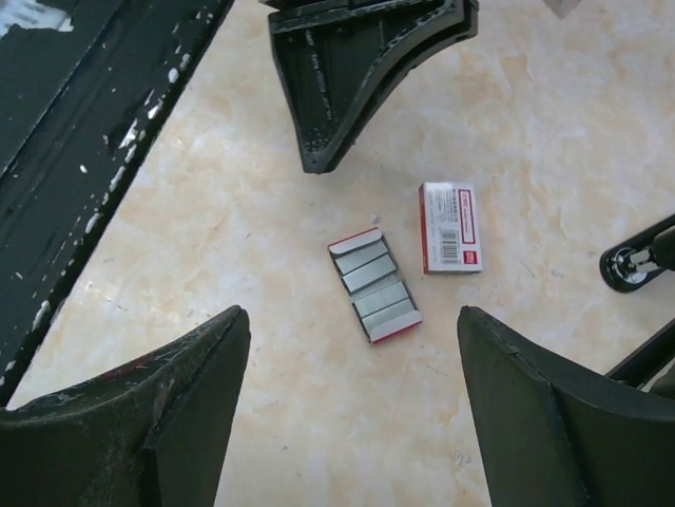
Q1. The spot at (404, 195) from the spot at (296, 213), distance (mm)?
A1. 82 mm

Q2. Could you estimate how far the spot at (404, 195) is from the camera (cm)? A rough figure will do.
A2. 34 cm

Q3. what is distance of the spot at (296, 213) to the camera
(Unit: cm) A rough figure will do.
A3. 33 cm

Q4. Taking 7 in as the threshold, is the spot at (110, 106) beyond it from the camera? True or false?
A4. true

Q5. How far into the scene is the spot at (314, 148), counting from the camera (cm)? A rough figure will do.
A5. 26 cm

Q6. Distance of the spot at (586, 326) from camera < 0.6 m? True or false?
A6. true

